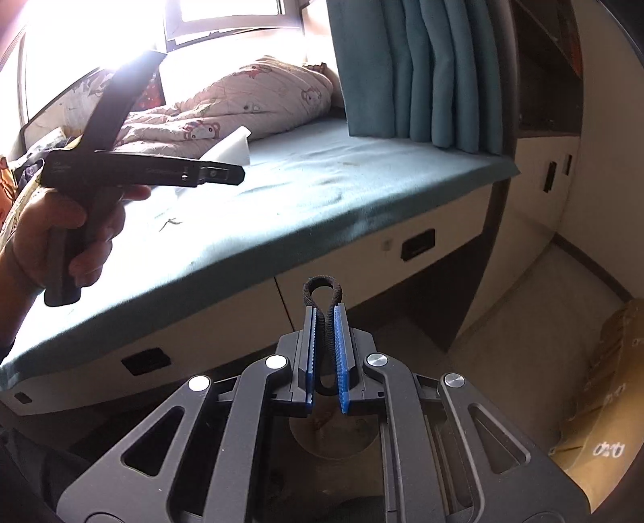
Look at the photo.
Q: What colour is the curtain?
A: The curtain is a muted blue-teal.
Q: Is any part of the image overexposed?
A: Yes, the window at the upper left is blown out by bright daylight.
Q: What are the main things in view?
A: Bed, bedding, curtain, drawers, cabinet, cardboard, window, a hand holding a black device, gripper
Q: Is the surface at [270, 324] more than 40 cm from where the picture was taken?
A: No.
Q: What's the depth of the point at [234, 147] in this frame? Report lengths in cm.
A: About 21.1 cm.
